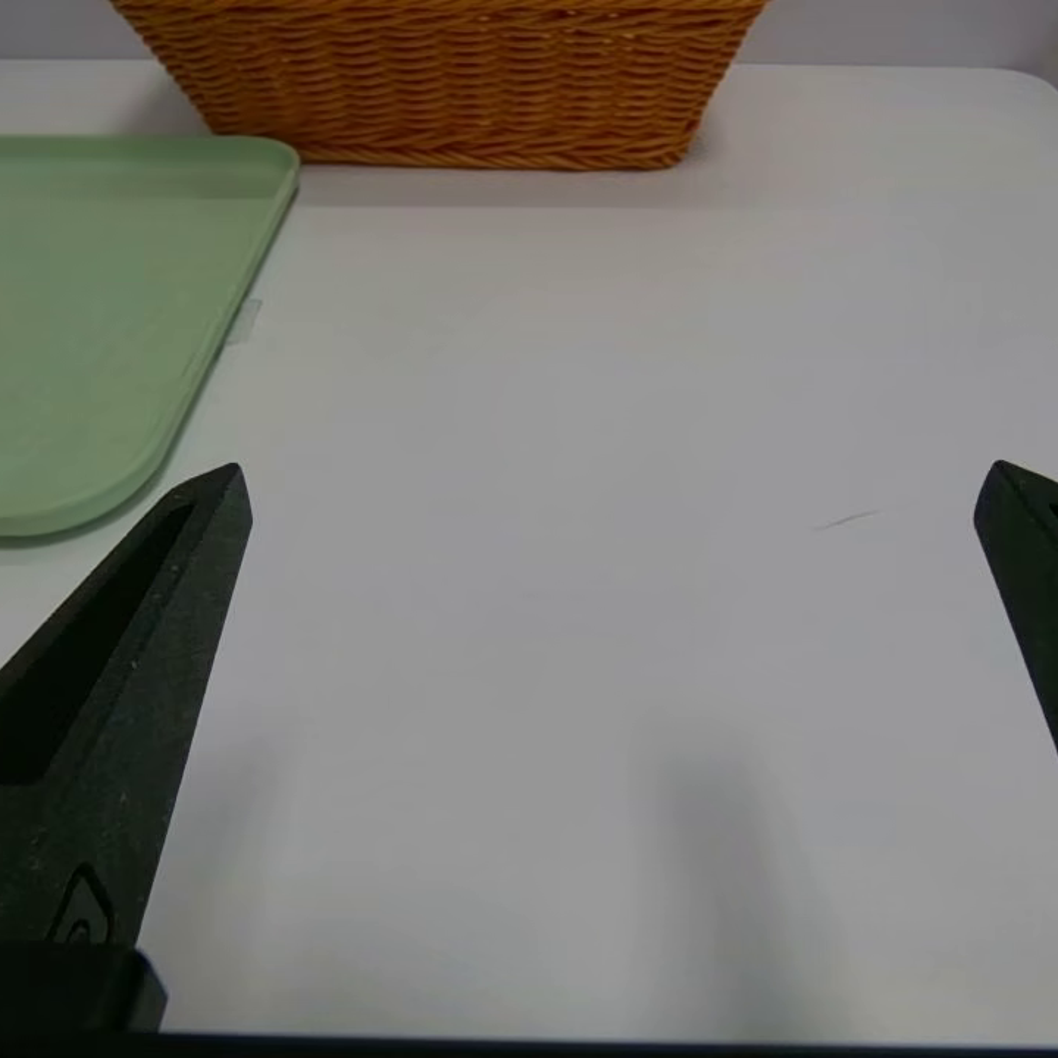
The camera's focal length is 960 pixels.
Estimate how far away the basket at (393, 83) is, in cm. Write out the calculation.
Actual span ≈ 23.8 cm
Opposite edges: (180, 85), (714, 85)
Span in pixels = 714 - 180 = 534 px
Distance from the camera = focal length · actual span / span in pixels = 960 · 23.8 / 534 = 42.8 cm
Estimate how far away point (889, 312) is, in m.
0.356
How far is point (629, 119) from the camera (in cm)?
42.8
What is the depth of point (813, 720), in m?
0.220
